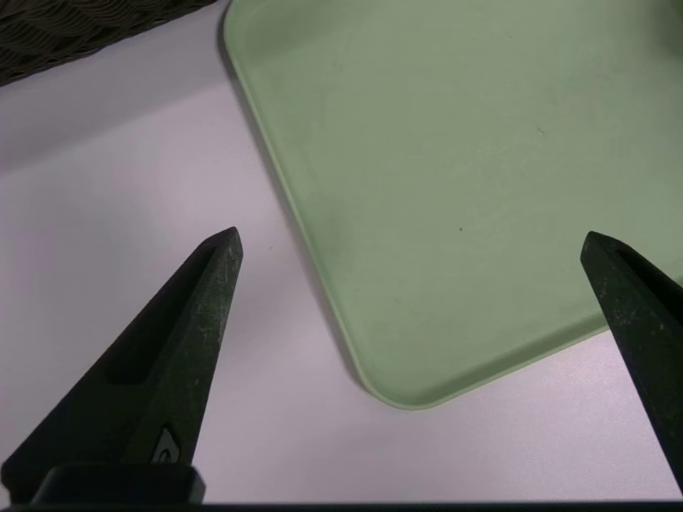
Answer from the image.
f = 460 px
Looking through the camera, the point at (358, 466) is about 10.5in away.
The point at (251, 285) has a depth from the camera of 10.8in.
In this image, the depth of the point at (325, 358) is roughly 10.7in.
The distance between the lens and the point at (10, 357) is 10.8in.
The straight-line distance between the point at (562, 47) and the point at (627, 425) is 9.4in.
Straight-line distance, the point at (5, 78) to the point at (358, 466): 11.9in.
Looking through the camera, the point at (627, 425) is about 10.4in away.
